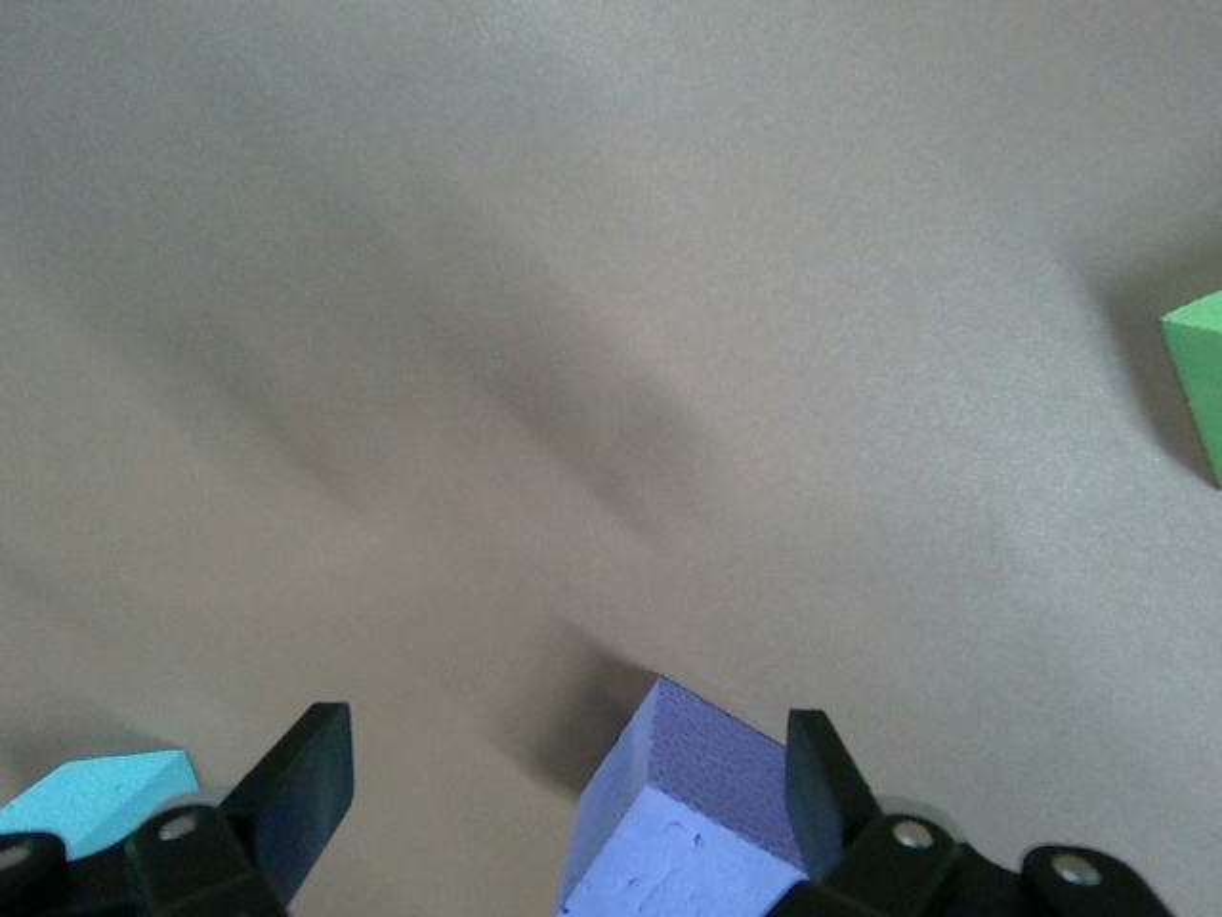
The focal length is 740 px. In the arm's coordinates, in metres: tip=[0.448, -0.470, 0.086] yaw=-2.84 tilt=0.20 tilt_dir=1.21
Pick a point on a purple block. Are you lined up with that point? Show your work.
Purple block: pixel (680, 831)
Spot straight below the gripper: (621, 579)
Offset right in the image: about 0.024 m
Offset up in the image: about -0.052 m
Image right, in the arm's axes = (cos(yaw), sin(yaw)) = (cos(-2.84), sin(-2.84)) = (-0.955, -0.297)
Image up, in the arm's axes = (-sin(yaw), cos(yaw)) = (0.297, -0.955)
Move = offset right * image right + offset up * image up = 0.024 * (-0.955, -0.297) + (-0.052) * (0.297, -0.955) = (-0.038, 0.043) m
New position = tip + move = (0.448, -0.470) + (-0.038, 0.043) = (0.410, -0.427) m
Length of the move = sqrt((-0.038)^2 + 0.043^2) = 0.057 m
Lined up (within 0.02 m)? 0.057 >= 0.02, so no
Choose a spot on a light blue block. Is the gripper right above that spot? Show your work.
Light blue block: pixel (90, 803)
Spot straight below the gripper: (621, 579)
Offset right in the image: about -0.199 m
Offset up in the image: about -0.086 m
Image right, in the arm's axes = (cos(yaw), sin(yaw)) = (cos(-2.84), sin(-2.84)) = (-0.955, -0.297)
Image up, in the arm's axes = (-sin(yaw), cos(yaw)) = (0.297, -0.955)
Move = offset right * image right + offset up * image up = -0.199 * (-0.955, -0.297) + (-0.086) * (0.297, -0.955) = (0.165, 0.141) m
New position = tip + move = (0.448, -0.470) + (0.165, 0.141) = (0.613, -0.329) m
Length of the move = sqrt(0.165^2 + 0.141^2) = 0.217 m
Lined up (within 0.02 m)? 0.217 >= 0.02, so no
